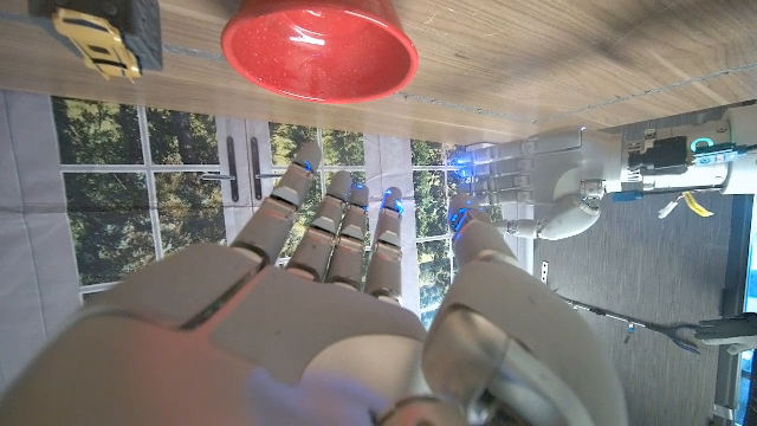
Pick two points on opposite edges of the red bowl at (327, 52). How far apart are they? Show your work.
Real size ≈ 14.6 cm
Edge pixels: (224, 51), (415, 51)
Size in the image = 415 - 224 = 191 px
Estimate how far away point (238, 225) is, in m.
0.572
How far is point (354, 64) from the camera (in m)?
0.288
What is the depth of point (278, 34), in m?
0.247
